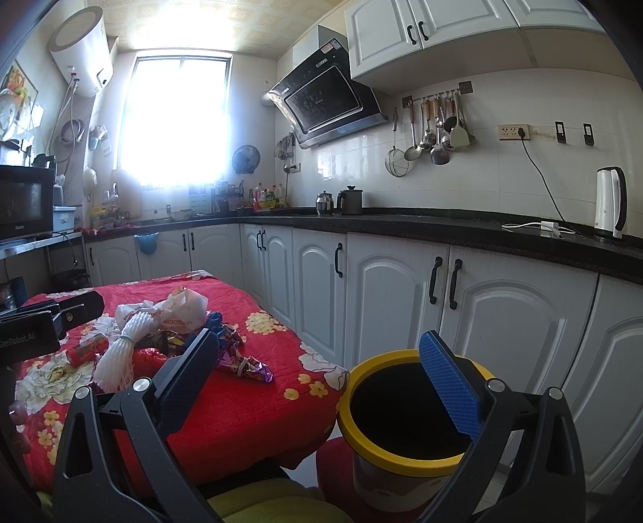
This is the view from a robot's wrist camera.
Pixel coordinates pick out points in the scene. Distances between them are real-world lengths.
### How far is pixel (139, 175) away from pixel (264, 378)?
2.36 m

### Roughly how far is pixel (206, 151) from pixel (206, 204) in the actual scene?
0.55 m

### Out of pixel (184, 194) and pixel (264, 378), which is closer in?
Pixel (264, 378)

